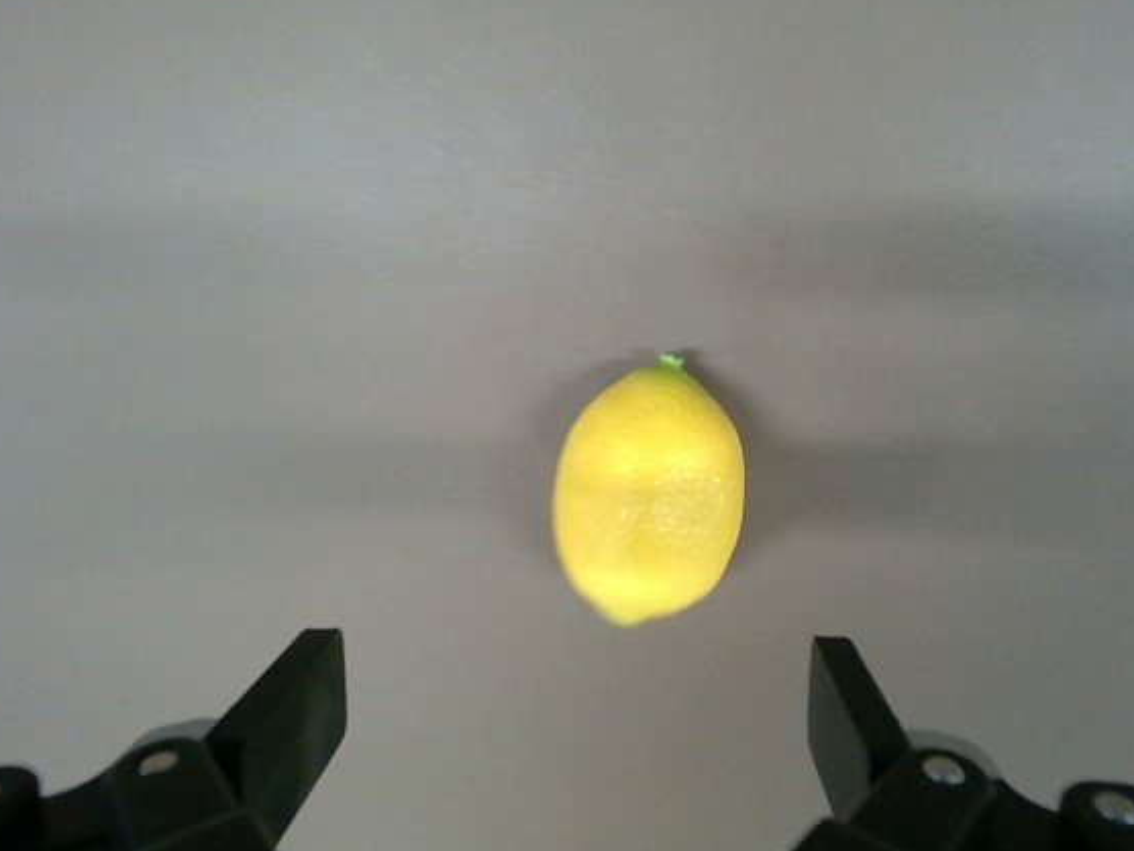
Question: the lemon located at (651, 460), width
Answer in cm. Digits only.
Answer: 6.8

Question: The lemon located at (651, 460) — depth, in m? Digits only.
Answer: 0.235

